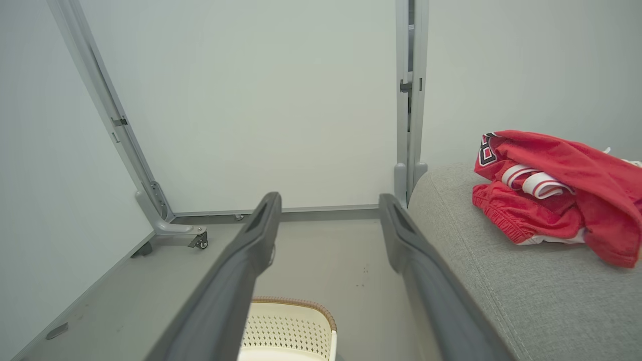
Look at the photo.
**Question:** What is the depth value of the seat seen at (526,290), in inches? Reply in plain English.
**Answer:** The seat seen at (526,290) appears at a camera distance of 9.8 in.

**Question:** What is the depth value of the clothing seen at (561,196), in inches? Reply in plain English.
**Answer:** The clothing seen at (561,196) appears at a camera distance of 11.0 in.

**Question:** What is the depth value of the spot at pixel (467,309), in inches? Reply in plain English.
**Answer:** The spot at pixel (467,309) appears at a camera distance of 2.4 in.

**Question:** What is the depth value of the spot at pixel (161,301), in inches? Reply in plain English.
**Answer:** The spot at pixel (161,301) appears at a camera distance of 29.0 in.

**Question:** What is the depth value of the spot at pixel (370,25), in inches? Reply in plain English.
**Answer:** The spot at pixel (370,25) appears at a camera distance of 26.1 in.

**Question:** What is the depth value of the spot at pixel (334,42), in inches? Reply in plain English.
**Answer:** The spot at pixel (334,42) appears at a camera distance of 27.3 in.

